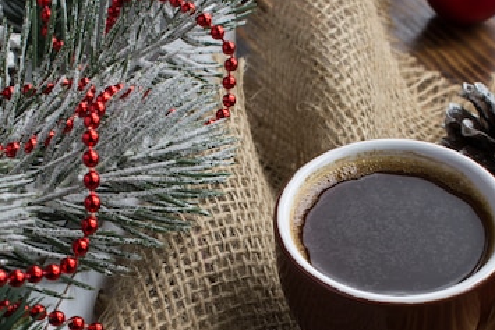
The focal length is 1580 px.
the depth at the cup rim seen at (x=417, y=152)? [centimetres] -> approx. 55.7 cm
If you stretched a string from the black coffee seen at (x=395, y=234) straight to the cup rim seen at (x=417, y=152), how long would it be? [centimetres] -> approx. 3.9 cm
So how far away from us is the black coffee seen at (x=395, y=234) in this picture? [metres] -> approx. 0.534 m
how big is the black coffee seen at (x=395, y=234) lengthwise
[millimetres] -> approx. 63 mm
